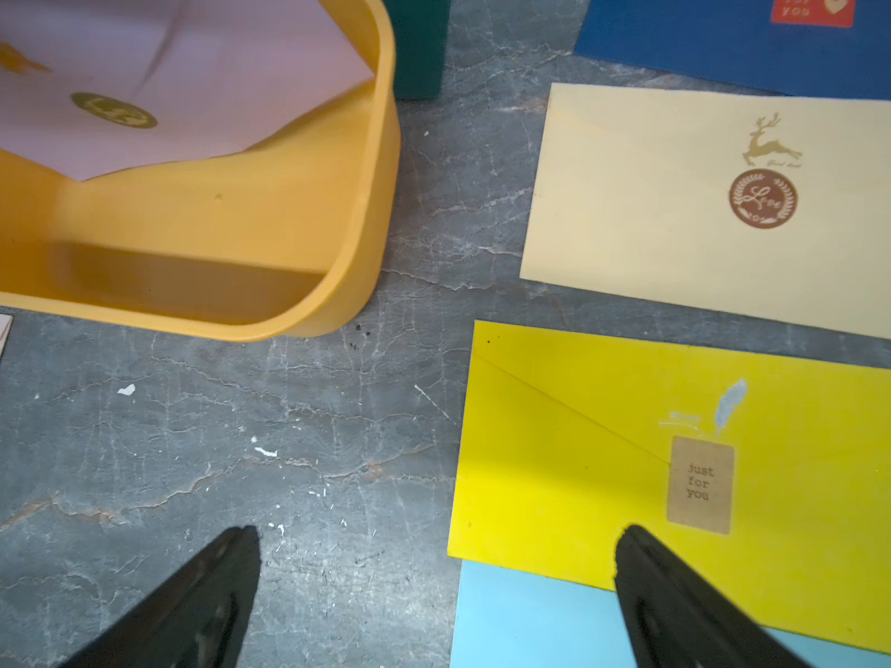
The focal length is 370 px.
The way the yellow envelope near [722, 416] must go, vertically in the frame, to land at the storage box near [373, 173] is up.
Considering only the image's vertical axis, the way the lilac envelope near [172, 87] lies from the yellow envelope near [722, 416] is up.
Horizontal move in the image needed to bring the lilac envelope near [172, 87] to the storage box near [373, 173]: right.
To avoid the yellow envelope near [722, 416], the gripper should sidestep left.
